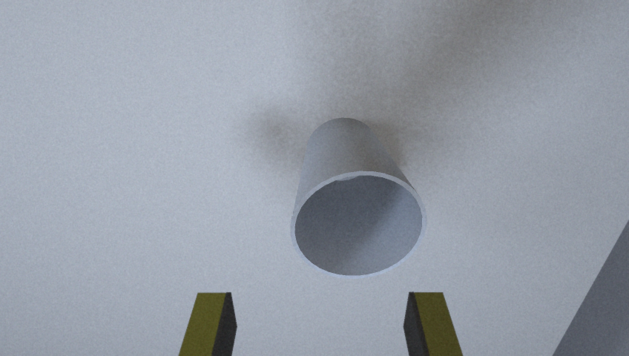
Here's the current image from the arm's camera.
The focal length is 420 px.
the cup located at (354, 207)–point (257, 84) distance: 5 in.
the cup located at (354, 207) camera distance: 13 in.
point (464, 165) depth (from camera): 15 in.
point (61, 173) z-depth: 14 in.
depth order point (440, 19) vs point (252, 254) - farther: Point (252, 254).
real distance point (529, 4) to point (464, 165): 5 in.
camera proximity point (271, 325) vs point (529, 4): Point (529, 4).
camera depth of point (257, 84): 13 in.
